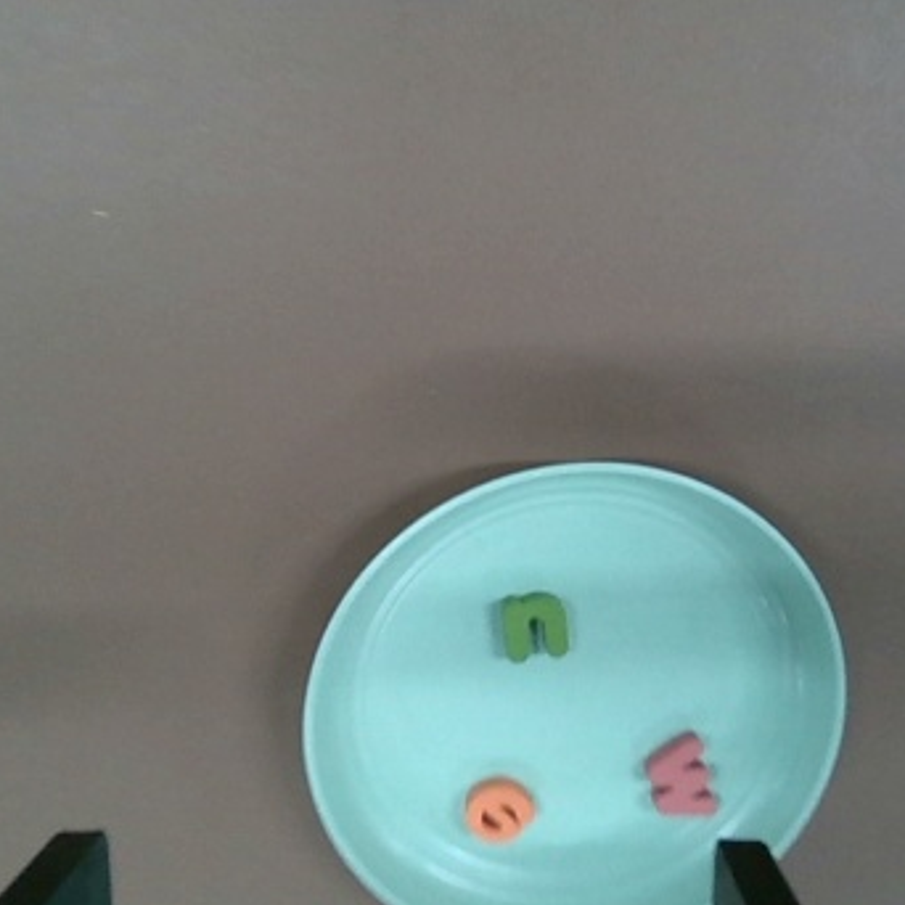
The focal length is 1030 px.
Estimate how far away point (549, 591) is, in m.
0.38
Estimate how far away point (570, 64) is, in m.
0.33
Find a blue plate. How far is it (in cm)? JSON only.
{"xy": [702, 623], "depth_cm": 38.8}
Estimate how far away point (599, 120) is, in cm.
33.9
